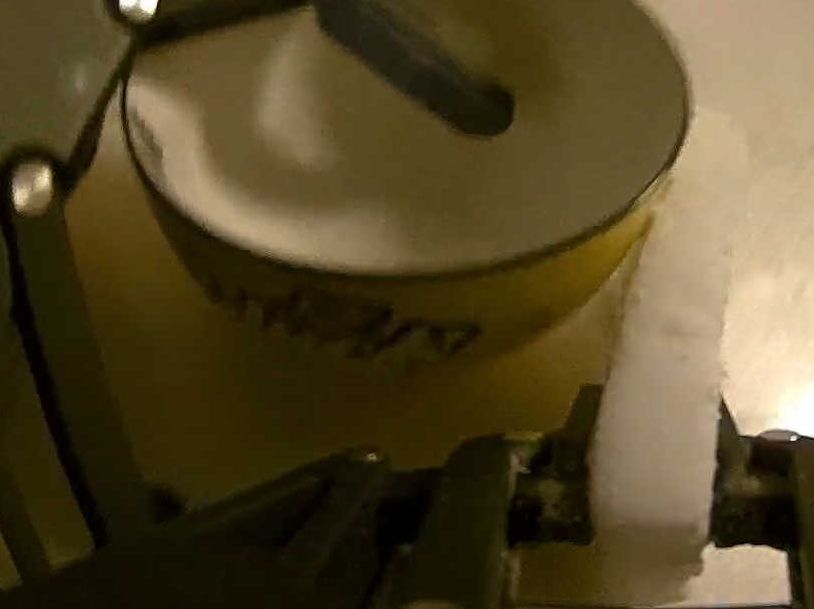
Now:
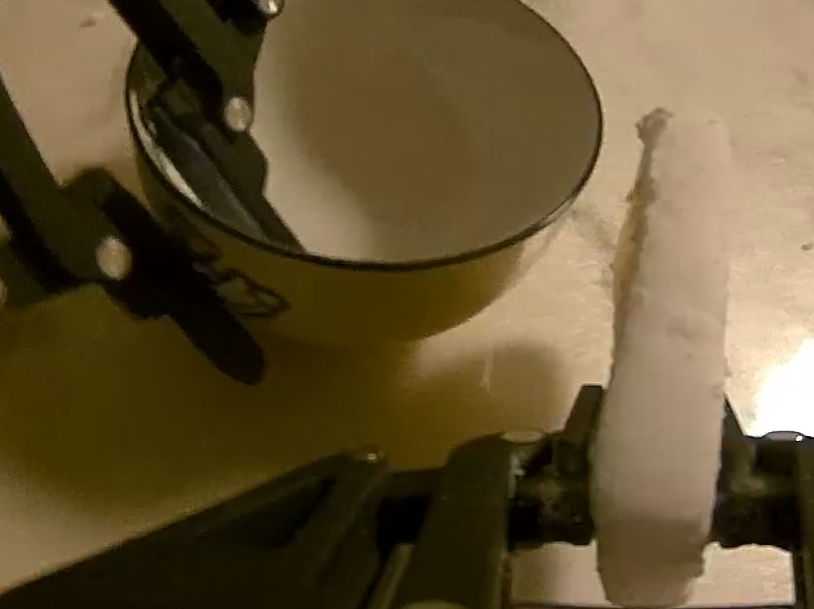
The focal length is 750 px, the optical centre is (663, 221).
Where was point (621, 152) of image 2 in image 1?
hidden
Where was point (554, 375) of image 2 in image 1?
hidden
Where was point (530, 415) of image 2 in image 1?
hidden
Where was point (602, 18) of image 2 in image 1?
hidden
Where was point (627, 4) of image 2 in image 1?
out of view
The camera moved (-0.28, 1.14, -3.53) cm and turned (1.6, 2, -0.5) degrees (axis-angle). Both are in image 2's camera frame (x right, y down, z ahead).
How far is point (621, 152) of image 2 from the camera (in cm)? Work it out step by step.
Same point in image 1: hidden, so can't triangulate
Estimated depth ≈ 29.1 cm
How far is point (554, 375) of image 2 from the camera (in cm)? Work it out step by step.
Same point in image 1: hidden, so can't triangulate
Estimated depth ≈ 21.2 cm
